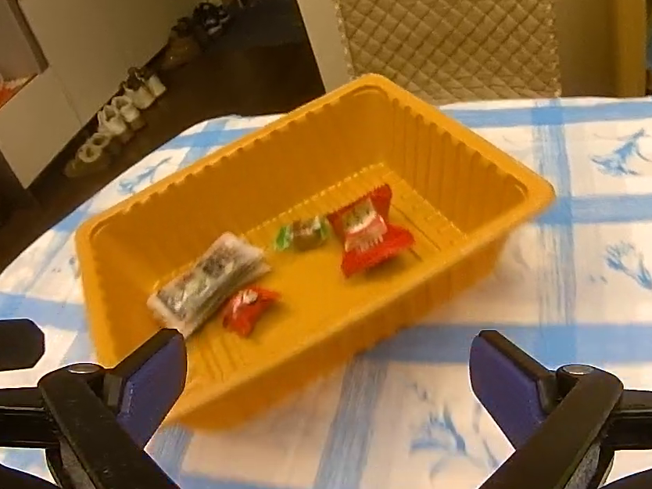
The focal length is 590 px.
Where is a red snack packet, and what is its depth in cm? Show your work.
Position in the image: (245, 306)
Edge pixels: (228, 329), (263, 288)
Size in pixels = √((263 − 228)² + (329 − 288)²) = 54 px
True size ≈ 3.6 cm
Depth = focal length × true size ÷ size in pixels = 590 × 3.6 ÷ 54 = 39.3 cm
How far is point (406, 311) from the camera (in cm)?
33.3
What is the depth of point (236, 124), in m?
0.603
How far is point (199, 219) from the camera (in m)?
0.445
